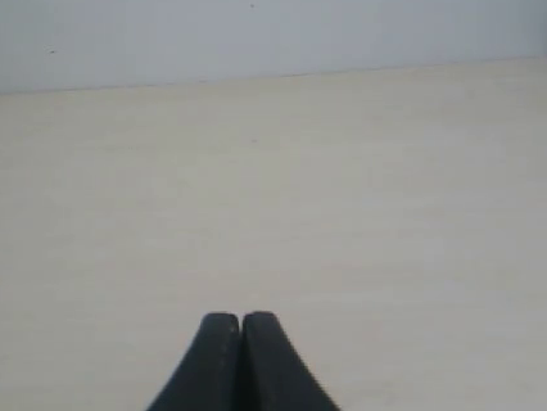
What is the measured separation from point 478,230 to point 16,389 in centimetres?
31.8

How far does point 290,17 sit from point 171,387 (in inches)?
23.67

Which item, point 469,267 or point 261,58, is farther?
point 261,58

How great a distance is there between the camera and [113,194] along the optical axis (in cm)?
49.7

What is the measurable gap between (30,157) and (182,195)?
153 mm

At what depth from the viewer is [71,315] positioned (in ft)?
1.27

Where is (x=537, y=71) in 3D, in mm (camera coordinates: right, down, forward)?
(284, -145, 701)

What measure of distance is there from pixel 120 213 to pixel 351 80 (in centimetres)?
31.9

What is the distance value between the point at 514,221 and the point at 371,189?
104 millimetres

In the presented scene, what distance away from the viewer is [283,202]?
48.9cm

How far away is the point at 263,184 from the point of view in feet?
1.67

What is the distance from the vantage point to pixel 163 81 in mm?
673

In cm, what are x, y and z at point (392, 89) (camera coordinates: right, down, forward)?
(12.3, -12.1, 66.2)

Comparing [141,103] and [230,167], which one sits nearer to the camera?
[230,167]

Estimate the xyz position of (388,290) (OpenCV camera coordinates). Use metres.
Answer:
(0.072, 0.054, 0.406)

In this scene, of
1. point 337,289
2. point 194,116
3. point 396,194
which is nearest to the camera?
point 337,289

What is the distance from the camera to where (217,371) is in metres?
0.09

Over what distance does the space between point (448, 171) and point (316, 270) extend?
0.17 metres

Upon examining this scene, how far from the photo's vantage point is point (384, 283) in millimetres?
412

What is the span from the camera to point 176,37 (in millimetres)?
646

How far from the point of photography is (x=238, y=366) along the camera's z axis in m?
0.10

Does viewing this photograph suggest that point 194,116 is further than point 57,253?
Yes

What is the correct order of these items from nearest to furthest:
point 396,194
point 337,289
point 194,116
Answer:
point 337,289
point 396,194
point 194,116
